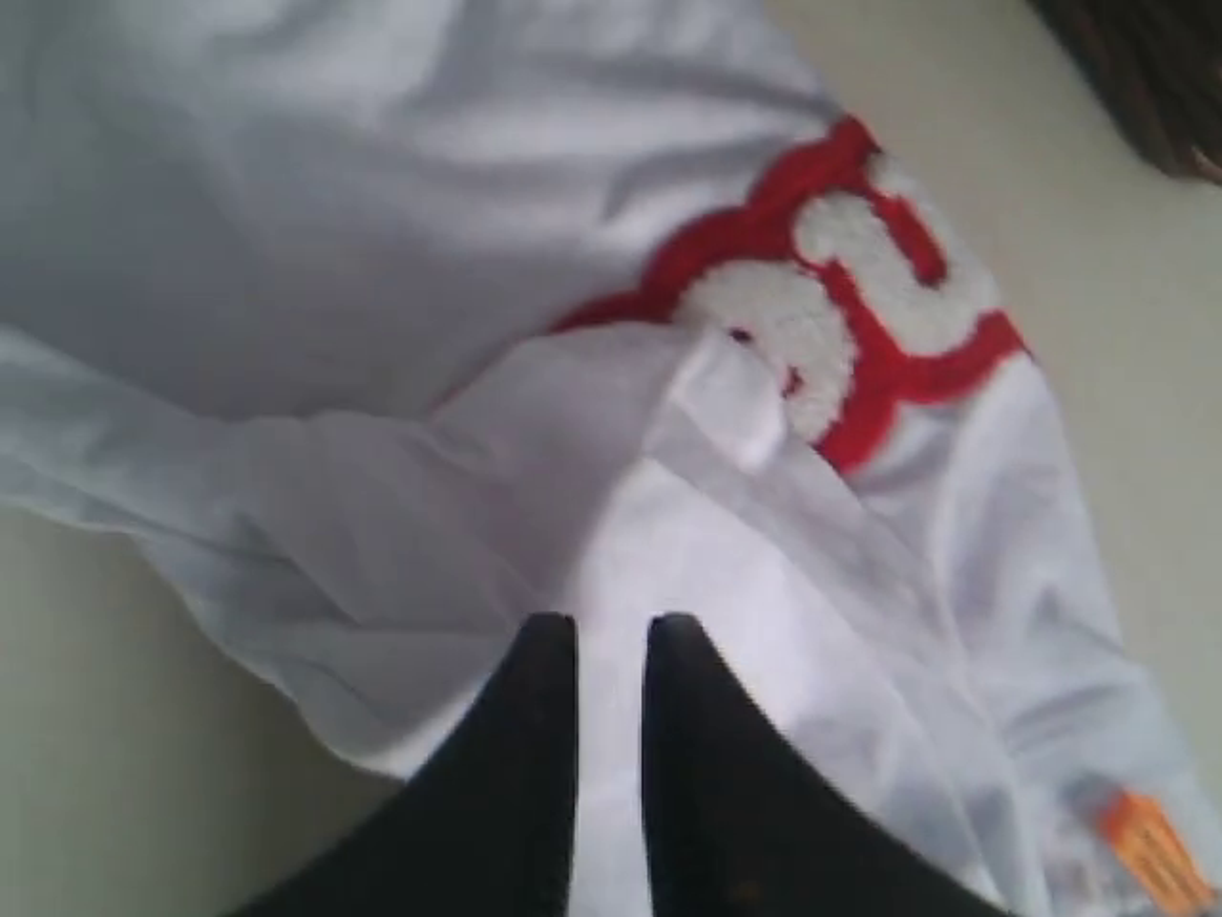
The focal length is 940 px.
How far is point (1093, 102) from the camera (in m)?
0.296
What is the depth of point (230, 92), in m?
0.208
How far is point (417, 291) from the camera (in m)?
0.217
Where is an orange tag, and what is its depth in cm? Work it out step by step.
Position in the image: (1146, 841)
Edges: (1130, 873), (1179, 837)
Size in the image = √((1179 − 1130)² + (873 − 837)²) = 61 px
Physical size ≈ 1.6 cm
Distance from the camera = focal length × physical size / size in the image = 940 × 1.6 / 61 = 24.7 cm
